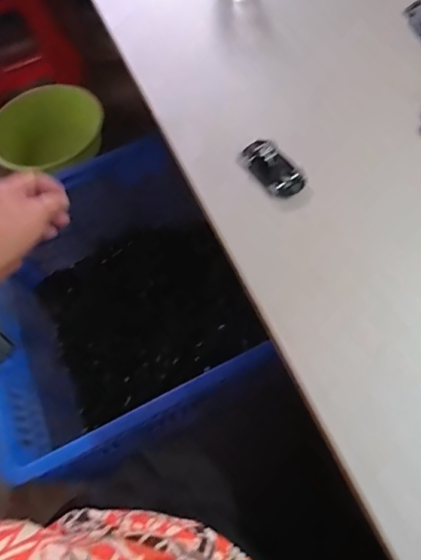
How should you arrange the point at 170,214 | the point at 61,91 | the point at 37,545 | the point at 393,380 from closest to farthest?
the point at 37,545
the point at 393,380
the point at 170,214
the point at 61,91

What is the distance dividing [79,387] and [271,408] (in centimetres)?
58.3

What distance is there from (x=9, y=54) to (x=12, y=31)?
0.076 m

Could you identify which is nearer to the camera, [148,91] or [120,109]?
[148,91]

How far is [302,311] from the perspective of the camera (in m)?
0.385

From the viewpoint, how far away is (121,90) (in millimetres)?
1418

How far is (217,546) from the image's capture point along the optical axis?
1.208ft

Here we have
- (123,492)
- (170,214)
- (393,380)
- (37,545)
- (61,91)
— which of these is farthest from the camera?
(61,91)

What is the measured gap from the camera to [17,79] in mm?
1393

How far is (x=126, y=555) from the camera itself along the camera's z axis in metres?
0.322

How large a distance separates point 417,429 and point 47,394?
82.6cm

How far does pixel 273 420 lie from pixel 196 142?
30.7cm

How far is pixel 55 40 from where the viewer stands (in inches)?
52.36

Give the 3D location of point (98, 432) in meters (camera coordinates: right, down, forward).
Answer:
(-0.145, 0.198, 0.653)

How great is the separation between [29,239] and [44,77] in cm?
114.6

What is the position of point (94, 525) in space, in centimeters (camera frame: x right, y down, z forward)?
(-8.7, 18.5, 38.5)

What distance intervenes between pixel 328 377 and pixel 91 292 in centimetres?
73.4

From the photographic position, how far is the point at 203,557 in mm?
356

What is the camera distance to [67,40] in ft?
4.365

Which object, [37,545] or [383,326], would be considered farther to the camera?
[383,326]

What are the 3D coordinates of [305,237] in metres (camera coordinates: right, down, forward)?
(0.080, -0.036, 0.380)

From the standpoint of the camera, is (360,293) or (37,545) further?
(360,293)

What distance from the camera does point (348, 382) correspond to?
365mm
